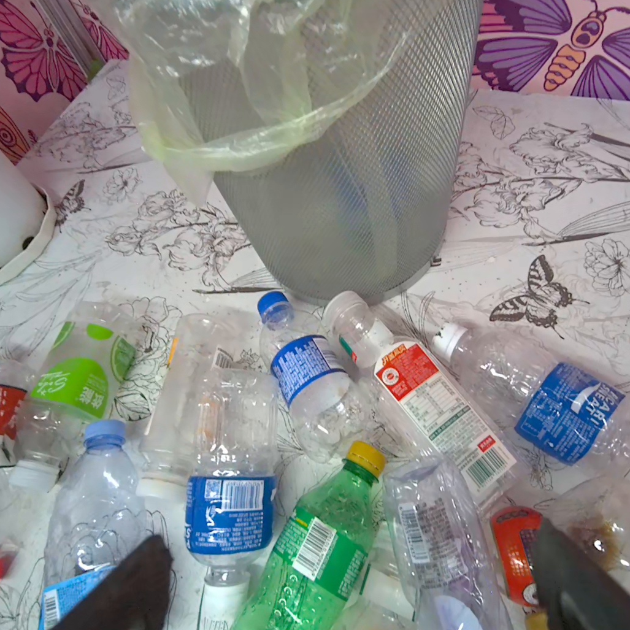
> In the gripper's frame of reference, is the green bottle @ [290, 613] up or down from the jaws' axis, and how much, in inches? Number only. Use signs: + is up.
-7.2
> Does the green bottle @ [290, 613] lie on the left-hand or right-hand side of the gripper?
left
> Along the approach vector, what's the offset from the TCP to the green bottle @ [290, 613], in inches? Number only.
3.8
